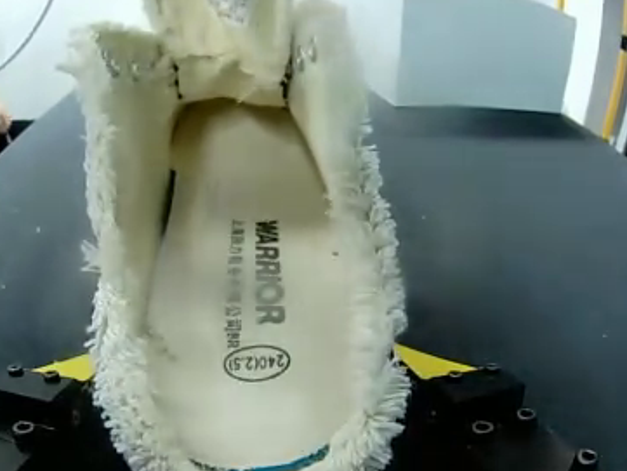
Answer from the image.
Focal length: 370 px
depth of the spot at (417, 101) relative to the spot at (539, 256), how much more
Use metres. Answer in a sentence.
The spot at (417, 101) is 0.174 m farther back.
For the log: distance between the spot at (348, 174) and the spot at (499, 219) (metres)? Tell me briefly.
roughly 0.144 m
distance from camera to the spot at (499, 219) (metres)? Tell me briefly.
Roughly 0.196 m from the viewpoint.
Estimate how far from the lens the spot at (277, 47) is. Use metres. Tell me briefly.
Close to 0.118 m.
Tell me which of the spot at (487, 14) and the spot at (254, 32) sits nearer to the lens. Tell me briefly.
The spot at (254, 32).
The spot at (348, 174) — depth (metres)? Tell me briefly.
About 0.093 m.
